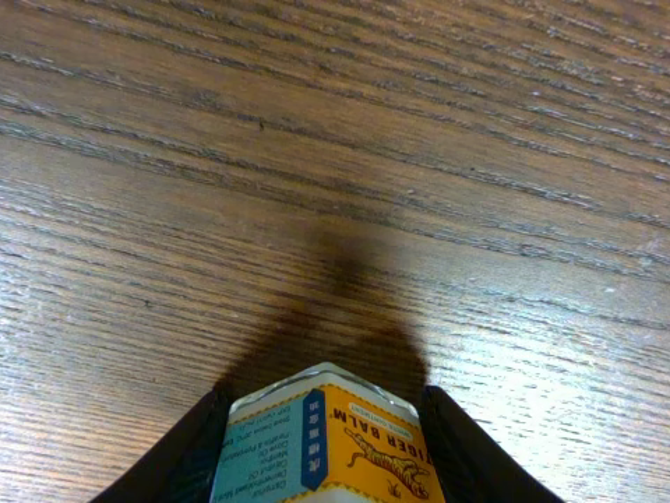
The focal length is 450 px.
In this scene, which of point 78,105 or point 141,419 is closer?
point 78,105

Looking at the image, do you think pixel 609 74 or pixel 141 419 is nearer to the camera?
pixel 609 74

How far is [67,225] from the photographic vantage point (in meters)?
0.082

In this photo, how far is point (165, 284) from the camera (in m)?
0.088

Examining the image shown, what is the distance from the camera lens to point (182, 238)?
3.33 inches

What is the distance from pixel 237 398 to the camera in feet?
0.323

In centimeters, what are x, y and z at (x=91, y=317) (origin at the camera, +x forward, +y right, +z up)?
(9.0, -4.9, -1.3)

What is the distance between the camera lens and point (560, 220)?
3.44 inches

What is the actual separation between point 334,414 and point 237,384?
0.029m

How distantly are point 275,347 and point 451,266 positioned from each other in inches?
1.55

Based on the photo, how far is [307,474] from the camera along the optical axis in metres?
0.068

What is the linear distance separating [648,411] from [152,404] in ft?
0.374

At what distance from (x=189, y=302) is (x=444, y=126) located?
59mm

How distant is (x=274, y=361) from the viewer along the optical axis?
0.095 m

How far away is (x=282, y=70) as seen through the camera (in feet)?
0.247

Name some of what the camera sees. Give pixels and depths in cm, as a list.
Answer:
- small Tiger Balm jar [341, 440]: 7.3 cm

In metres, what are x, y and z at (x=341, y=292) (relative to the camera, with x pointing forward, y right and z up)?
(0.090, 0.001, -0.008)
